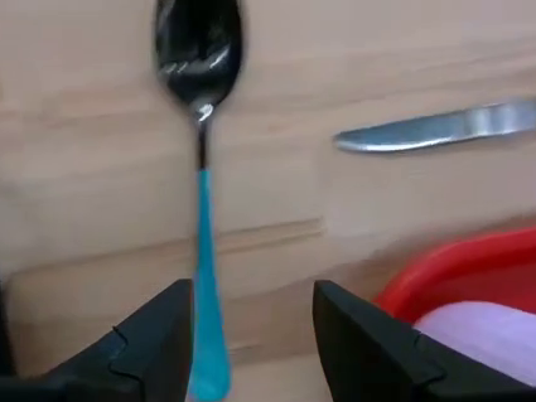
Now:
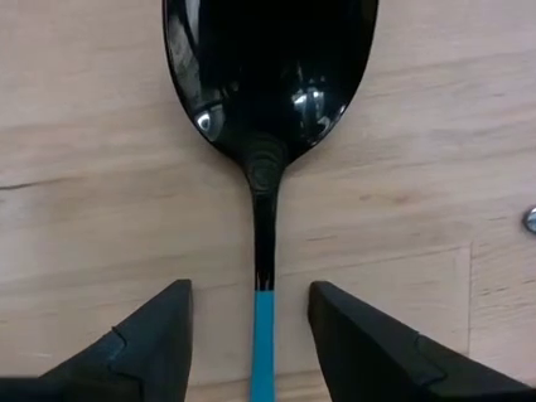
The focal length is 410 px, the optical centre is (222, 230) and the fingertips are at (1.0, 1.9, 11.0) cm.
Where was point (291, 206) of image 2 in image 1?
[218, 132]
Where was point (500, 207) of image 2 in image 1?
[322, 133]
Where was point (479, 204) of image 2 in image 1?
[312, 131]
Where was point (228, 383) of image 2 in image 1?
[181, 241]
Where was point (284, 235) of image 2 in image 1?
[215, 147]
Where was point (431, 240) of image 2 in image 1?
[290, 151]
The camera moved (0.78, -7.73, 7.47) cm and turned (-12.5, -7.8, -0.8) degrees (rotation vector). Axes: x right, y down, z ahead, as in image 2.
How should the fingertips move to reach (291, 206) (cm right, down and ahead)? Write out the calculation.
Match in image 1: (218, 132)
Lens distortion: small
With the camera's turn undone = (218, 132) rotated by (12.5, 7.8, 0.8) degrees = (278, 29)
Disparity in y = 29 - 206 = -177 px
Pixels from centre = 29 - 230 = -201 px
Depth = (focal length * move down - pixels from centre * move ahead) / disparity = (410 * (-7.73) - (-201) * 7.47) / (-177) = (-3169.3 - (-1501.47)) / (-177) = -1667.83 / (-177) = 9.4 cm
Right of the camera = (x - centre x) * depth / focal length = (291 - 222) * 9.4 / 410 = 1.6 cm
Down from the camera = (y - centre y) * depth / focal length = (206 - 230) * 9.4 / 410 = -0.6 cm
From the fingertips = (right, down, depth) - fingertips = (1.6, -0.6, 9.4) - (1.0, 1.9, 11.0) = (0.6, -2.5, -1.6) cm
Between the fingers? no
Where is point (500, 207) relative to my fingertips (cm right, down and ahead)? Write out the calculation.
Match in image 1: (322, 133)
Lens distortion: small
With the camera's turn undone = (322, 133) rotated by (12.5, 7.8, 0.8) degrees = (397, 26)
Disparity in y = 26 - 207 = -181 px
Pixels from centre = 26 - 230 = -204 px
Depth = (focal length * move down - pixels from centre * move ahead) / disparity = (410 * (-7.73) - (-204) * 7.47) / (-181) = (-3169.3 - (-1523.88)) / (-181) = -1645.42 / (-181) = 9.1 cm
Right of the camera = (x - centre x) * depth / focal length = (500 - 222) * 9.1 / 410 = 6.2 cm
Down from the camera = (y - centre y) * depth / focal length = (207 - 230) * 9.1 / 410 = -0.5 cm
From the fingertips = (right, down, depth) - fingertips = (6.2, -0.5, 9.1) - (1.0, 1.9, 11.0) = (5.2, -2.4, -1.9) cm
Between the fingers? no
